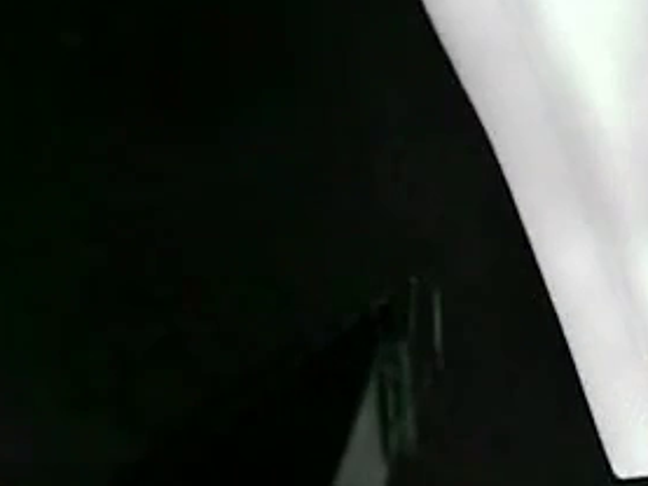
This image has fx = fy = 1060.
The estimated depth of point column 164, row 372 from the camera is 192mm.
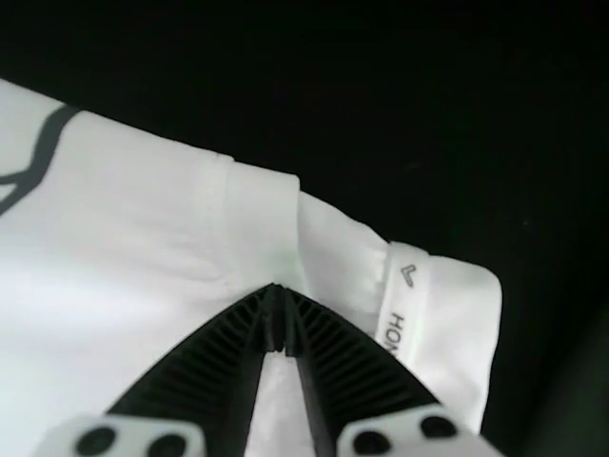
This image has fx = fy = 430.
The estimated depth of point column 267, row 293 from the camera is 119mm.
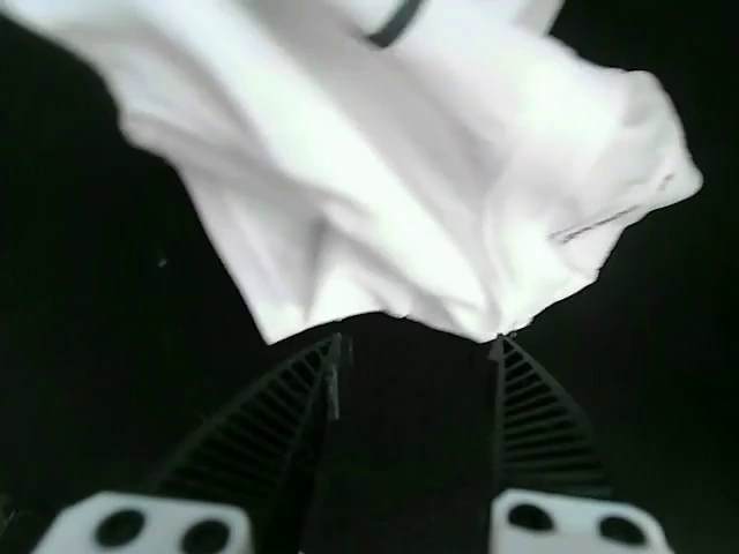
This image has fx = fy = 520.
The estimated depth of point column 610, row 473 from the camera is 84mm.
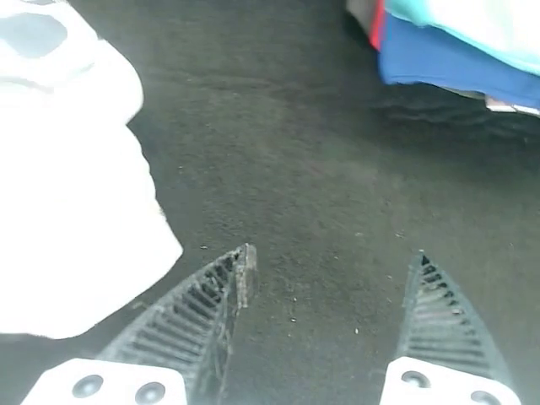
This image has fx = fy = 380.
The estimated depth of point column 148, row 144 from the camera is 231mm.
